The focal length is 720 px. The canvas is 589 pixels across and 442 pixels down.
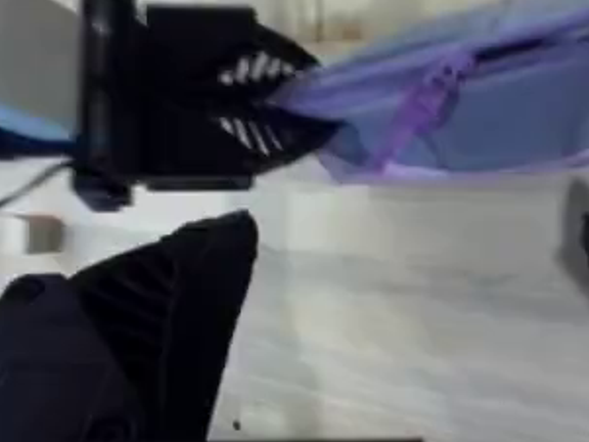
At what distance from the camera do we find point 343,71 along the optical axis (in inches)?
12.74

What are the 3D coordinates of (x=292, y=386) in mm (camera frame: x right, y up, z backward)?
(0, -111, -497)

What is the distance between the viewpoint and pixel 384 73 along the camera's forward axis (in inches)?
12.05

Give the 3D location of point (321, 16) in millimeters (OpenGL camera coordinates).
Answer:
(18, 134, -465)

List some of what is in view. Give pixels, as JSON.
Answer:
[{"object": "purple zipper cord", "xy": [425, 110]}]

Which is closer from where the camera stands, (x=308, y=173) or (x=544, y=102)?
(x=544, y=102)

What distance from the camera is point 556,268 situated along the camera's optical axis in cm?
36.6

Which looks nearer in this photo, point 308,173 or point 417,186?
point 417,186

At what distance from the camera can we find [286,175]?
0.493 metres

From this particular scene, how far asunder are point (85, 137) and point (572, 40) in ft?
0.675

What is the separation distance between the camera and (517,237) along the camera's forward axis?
38.0cm

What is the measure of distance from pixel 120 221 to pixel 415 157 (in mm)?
332

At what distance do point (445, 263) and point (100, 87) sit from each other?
209mm

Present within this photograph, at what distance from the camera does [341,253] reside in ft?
1.519

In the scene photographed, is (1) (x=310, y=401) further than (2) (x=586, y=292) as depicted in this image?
Yes

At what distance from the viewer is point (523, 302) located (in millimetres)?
379

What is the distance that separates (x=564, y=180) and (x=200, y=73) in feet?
0.629

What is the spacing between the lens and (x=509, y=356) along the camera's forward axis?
1.268 ft
